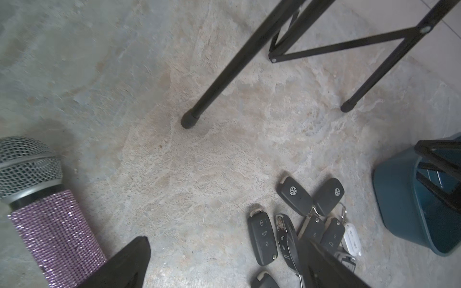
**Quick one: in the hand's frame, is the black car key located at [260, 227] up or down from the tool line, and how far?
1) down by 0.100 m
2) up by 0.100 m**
1

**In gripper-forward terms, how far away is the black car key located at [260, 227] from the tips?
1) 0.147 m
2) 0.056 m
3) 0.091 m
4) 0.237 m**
3

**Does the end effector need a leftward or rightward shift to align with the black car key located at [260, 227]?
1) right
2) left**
1

